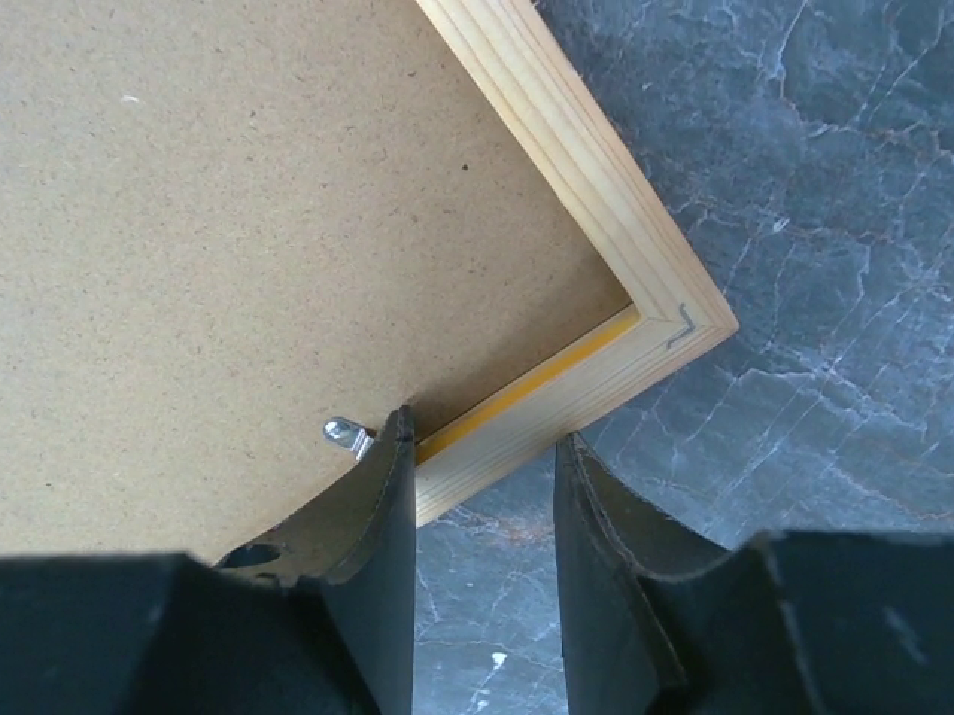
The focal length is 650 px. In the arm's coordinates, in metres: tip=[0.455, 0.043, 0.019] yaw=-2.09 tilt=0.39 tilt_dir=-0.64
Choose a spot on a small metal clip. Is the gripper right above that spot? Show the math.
Small metal clip: pixel (348, 434)
Spot straight below the gripper: (493, 429)
Offset right in the image ≈ -0.036 m
Offset up in the image ≈ -0.008 m
Image right, in the arm's axes = (cos(yaw), sin(yaw)) = (cos(-2.09), sin(-2.09)) = (-0.496, -0.868)
Image up, in the arm's axes = (-sin(yaw), cos(yaw)) = (0.868, -0.496)
Move = offset right × image right + offset up × image up = -0.036 × (-0.496, -0.868) + (-0.008) × (0.868, -0.496) = (0.011, 0.035) m
Target = tip + move = (0.455, 0.043) + (0.011, 0.035) = (0.466, 0.078) m
Distance to move = √(0.011² + 0.035²) = 0.037 m
Lined up (within 0.02 m)? 0.037 ≥ 0.02, so no
